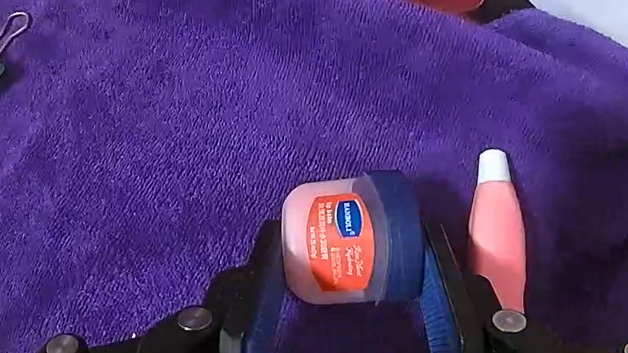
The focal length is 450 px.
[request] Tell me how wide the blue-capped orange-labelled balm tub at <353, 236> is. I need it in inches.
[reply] 1.4 inches
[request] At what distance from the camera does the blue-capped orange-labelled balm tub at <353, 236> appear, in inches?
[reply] 4.2 inches
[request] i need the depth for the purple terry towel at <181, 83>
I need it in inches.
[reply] 5.9 inches
